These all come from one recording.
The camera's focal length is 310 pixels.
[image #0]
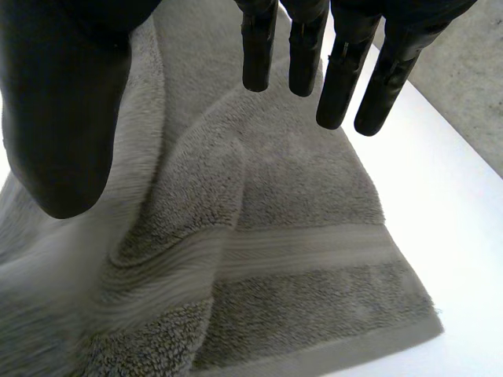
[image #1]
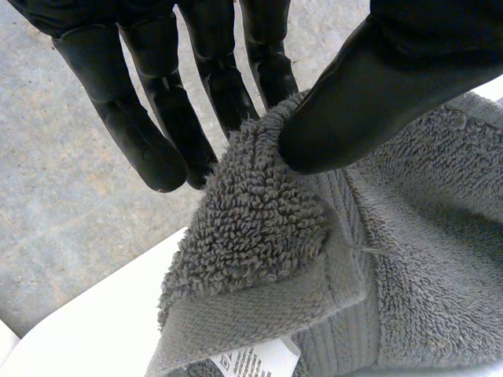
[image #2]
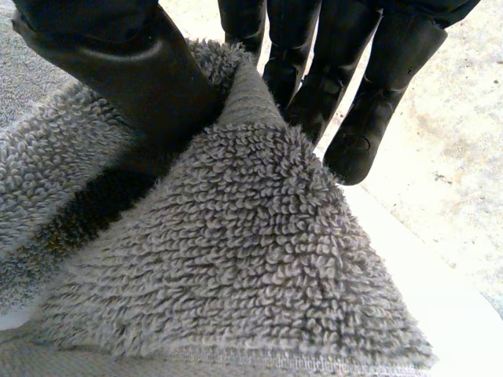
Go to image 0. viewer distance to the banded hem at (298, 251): 23.9 cm
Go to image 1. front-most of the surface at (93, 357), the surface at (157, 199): the surface at (93, 357)
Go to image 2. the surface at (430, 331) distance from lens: 37.5 cm
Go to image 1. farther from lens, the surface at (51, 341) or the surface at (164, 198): the surface at (164, 198)
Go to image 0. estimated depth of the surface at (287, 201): 26.2 cm
